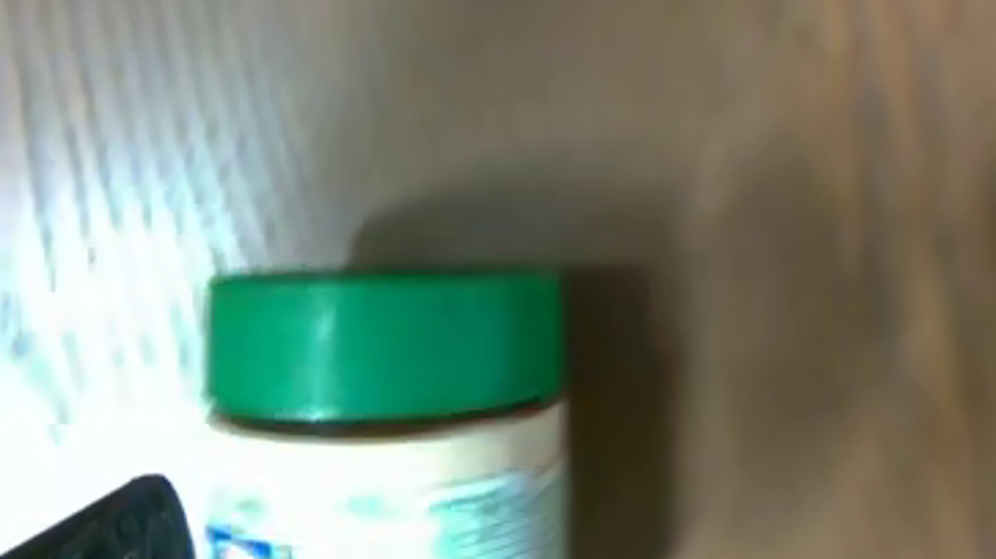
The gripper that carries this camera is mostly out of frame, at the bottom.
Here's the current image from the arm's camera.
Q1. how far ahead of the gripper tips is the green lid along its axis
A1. 50 millimeters along the approach axis.

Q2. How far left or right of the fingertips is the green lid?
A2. It's 45 millimeters left.

